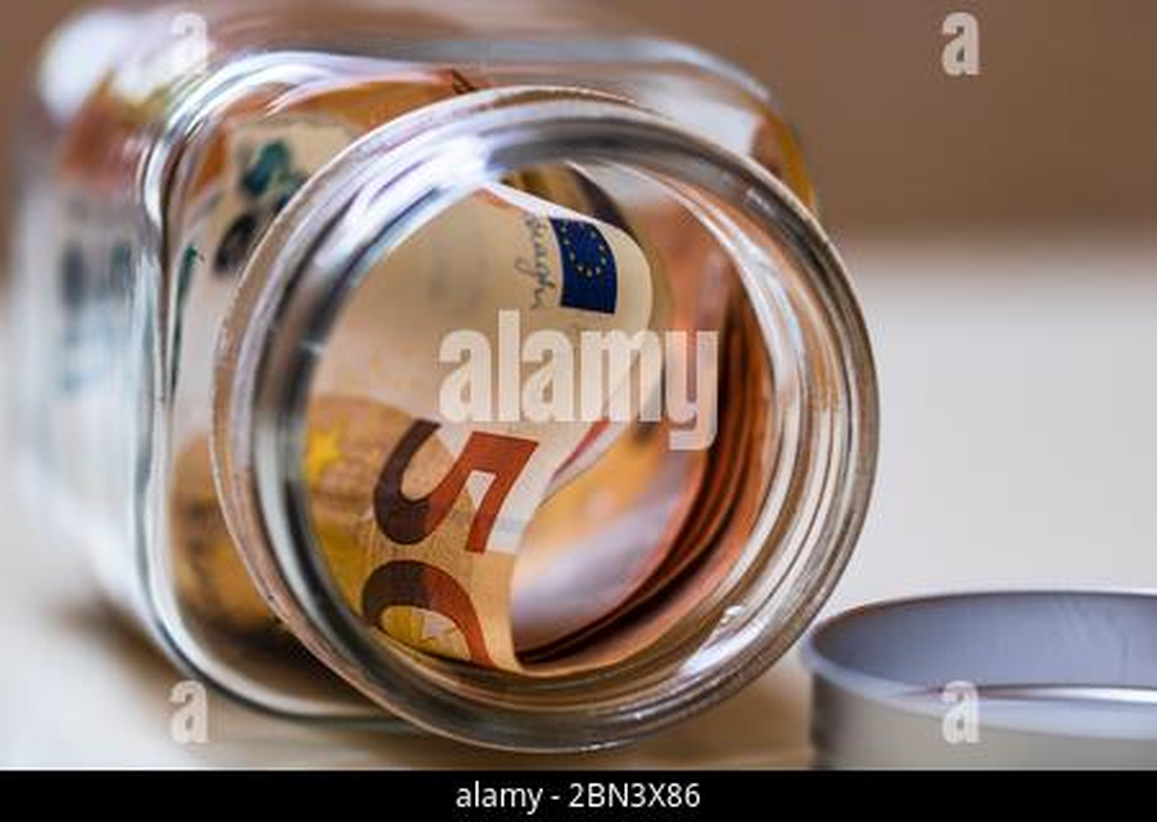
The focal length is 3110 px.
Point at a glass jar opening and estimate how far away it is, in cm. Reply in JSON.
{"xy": [626, 283], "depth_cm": 39.0}
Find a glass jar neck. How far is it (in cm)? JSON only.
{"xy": [379, 227], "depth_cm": 35.0}
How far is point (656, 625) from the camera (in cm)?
38.3
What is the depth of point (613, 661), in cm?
37.9
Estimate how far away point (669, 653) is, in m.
0.38
